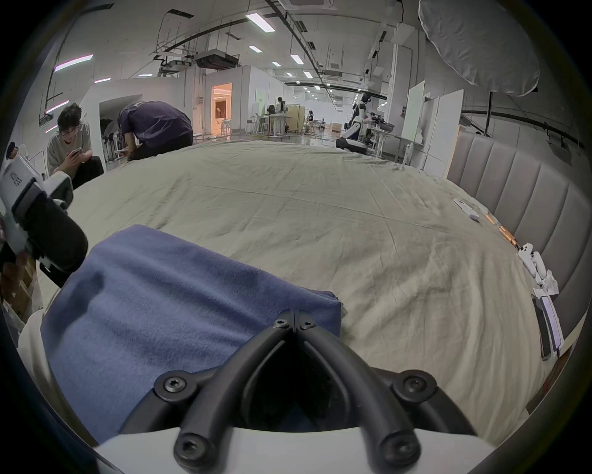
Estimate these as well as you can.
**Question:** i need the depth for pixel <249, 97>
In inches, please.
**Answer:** about 201.4 in

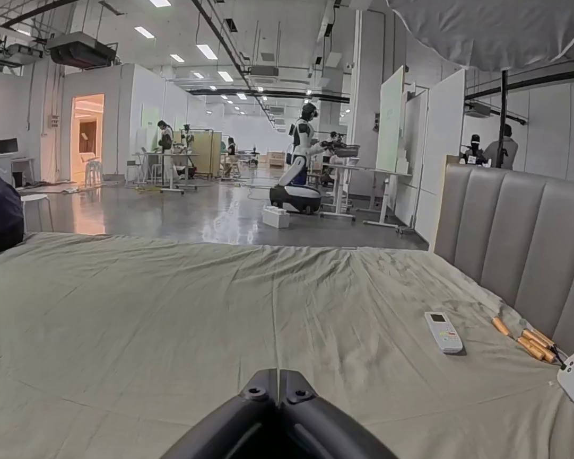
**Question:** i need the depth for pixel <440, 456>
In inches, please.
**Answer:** about 10.5 in

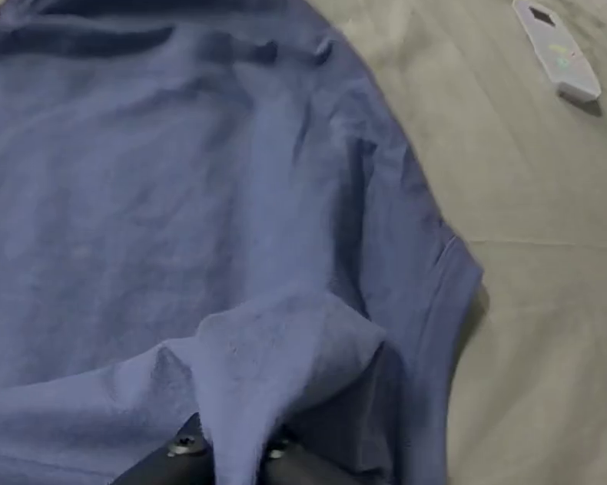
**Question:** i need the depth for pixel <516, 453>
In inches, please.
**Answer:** about 6.0 in

